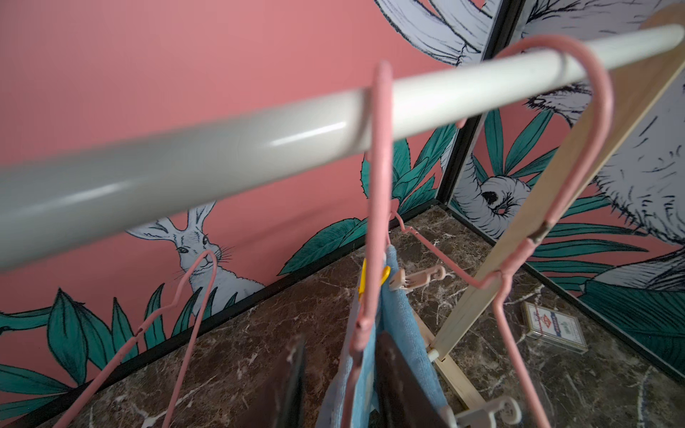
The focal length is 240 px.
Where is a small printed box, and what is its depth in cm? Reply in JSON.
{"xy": [553, 327], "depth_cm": 43.9}
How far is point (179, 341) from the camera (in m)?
0.458
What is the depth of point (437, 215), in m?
0.675
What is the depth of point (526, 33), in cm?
49.4
